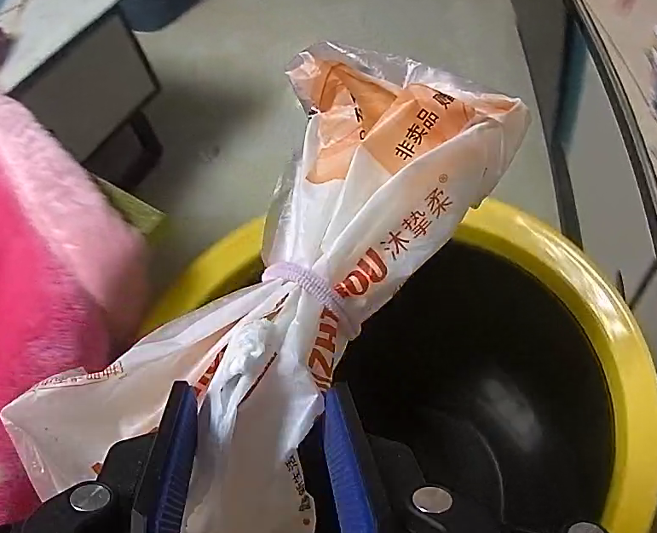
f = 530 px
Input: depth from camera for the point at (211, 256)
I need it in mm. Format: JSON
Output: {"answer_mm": 292}
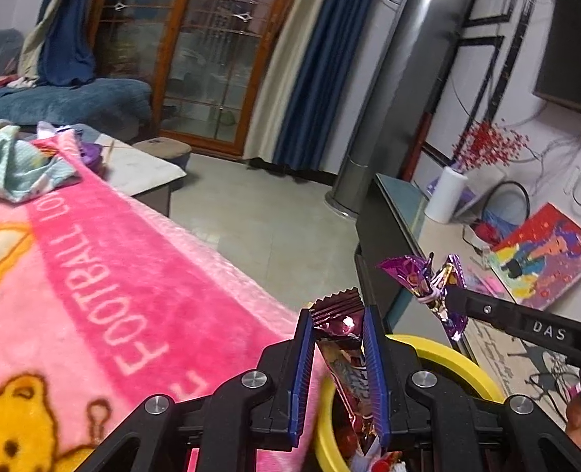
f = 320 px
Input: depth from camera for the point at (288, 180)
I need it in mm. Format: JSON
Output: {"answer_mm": 2211}
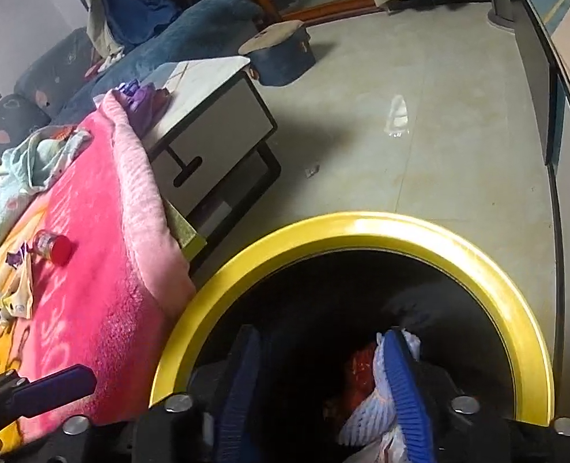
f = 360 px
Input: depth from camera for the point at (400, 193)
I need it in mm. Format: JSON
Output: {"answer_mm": 909}
